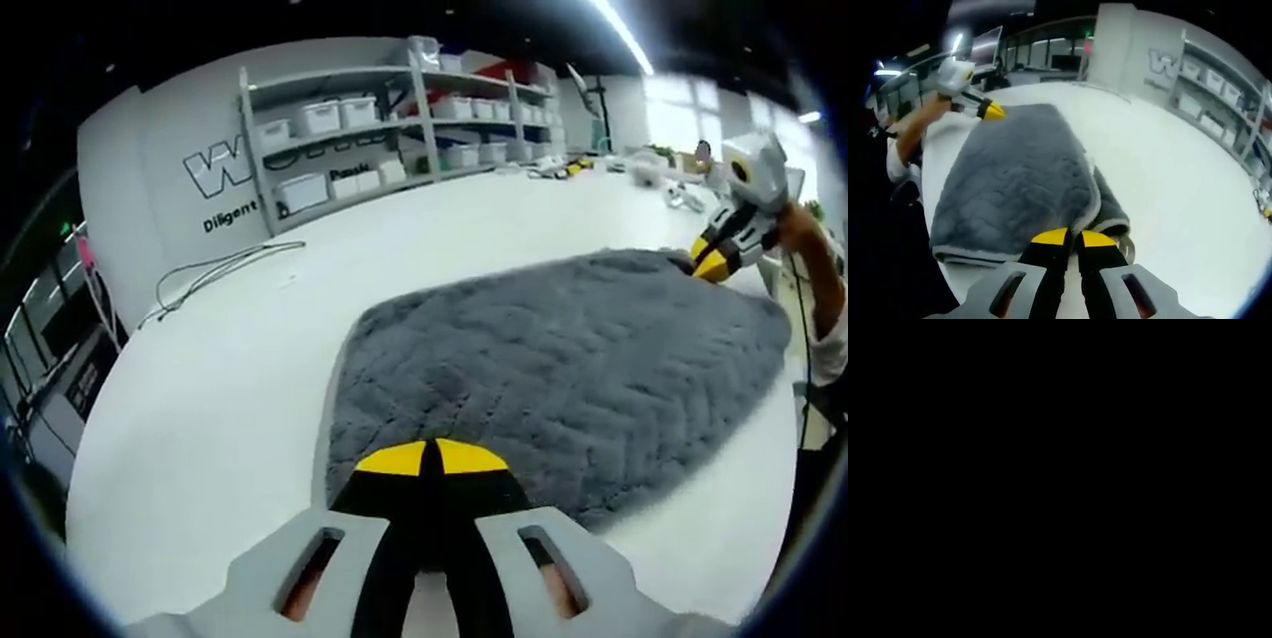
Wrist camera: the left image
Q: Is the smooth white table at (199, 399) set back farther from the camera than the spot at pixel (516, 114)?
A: nope
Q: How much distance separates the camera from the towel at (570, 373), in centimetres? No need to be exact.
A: About 14 cm.
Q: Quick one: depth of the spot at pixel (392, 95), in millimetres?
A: Maybe 2356 mm.
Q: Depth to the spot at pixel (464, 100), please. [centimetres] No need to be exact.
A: The spot at pixel (464, 100) sits about 230 cm away.
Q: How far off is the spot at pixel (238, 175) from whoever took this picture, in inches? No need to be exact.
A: Roughly 71 in from the viewpoint.
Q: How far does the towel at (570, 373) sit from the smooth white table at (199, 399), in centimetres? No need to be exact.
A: approx 30 cm
